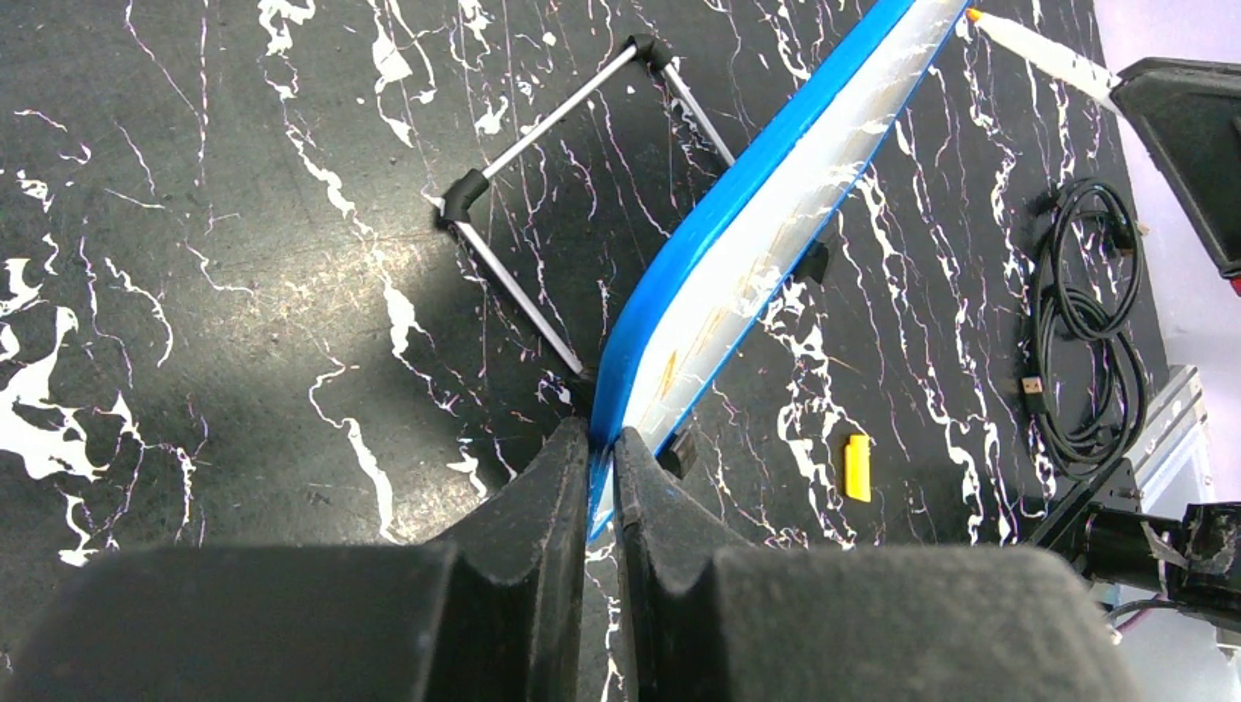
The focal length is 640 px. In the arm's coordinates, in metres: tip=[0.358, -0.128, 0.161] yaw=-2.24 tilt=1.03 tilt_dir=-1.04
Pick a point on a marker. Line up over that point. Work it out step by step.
Marker: at (1048, 54)
Where the gripper would land: (430, 413)
Error right in the image ≈ 0.191 m
Error up in the image ≈ 0.138 m
Image right, in the arm's axes = (cos(yaw), sin(yaw)) = (cos(-2.24), sin(-2.24)) = (-0.620, -0.784)
Image up, in the arm's axes = (-sin(yaw), cos(yaw)) = (0.784, -0.620)
Move = error right * image right + error up * image up = 0.191 * (-0.620, -0.784) + 0.138 * (0.784, -0.620) = (-0.010, -0.235) m
Goal = tip + move = (0.358, -0.128) + (-0.010, -0.235) = (0.348, -0.363) m
Distance to move = sqrt((-0.010)^2 + (-0.235)^2) = 0.235 m
Lined up before the move (within 0.02 m)? 0.235 >= 0.02, so no
